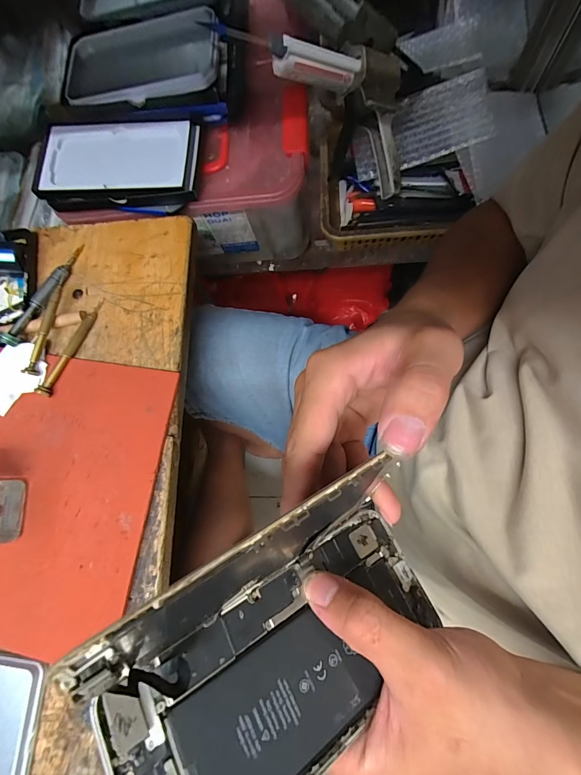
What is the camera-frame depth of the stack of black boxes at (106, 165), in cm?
40.0
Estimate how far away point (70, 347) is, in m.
0.341
